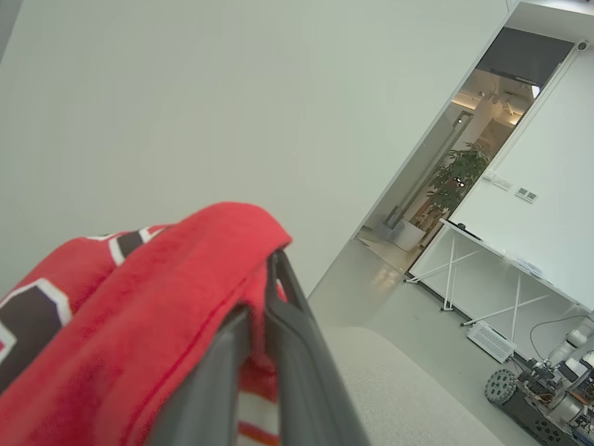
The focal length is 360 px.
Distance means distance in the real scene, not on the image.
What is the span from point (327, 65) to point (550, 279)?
11.323ft

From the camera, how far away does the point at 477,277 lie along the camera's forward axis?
3648 millimetres

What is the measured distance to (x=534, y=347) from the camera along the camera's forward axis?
3285 millimetres

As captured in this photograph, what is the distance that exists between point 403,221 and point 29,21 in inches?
186.74

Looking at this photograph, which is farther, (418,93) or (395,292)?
(395,292)

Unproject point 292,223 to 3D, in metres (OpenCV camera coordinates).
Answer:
(-0.012, 0.002, 0.916)

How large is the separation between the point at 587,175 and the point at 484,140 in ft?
3.67

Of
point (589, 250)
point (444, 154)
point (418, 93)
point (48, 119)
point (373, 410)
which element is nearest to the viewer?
point (48, 119)

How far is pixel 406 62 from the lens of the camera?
0.87 metres

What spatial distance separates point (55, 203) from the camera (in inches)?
18.91

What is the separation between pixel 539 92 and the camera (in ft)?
12.43

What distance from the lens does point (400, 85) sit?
0.90m

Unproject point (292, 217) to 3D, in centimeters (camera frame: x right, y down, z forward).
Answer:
(-1.4, -1.3, 89.9)

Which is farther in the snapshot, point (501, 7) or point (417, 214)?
point (417, 214)

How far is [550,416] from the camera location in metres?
2.10

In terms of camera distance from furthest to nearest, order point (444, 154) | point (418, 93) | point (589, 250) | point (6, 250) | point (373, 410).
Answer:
1. point (444, 154)
2. point (589, 250)
3. point (418, 93)
4. point (373, 410)
5. point (6, 250)

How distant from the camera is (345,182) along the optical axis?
97.9 centimetres

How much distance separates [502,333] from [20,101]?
386.9cm

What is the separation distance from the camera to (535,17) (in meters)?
3.81

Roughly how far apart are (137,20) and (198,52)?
9.7 centimetres

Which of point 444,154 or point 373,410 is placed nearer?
point 373,410

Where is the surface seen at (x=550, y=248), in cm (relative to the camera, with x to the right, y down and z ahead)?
(214.9, 21.9, 339.3)

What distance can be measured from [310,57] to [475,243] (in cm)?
350.8
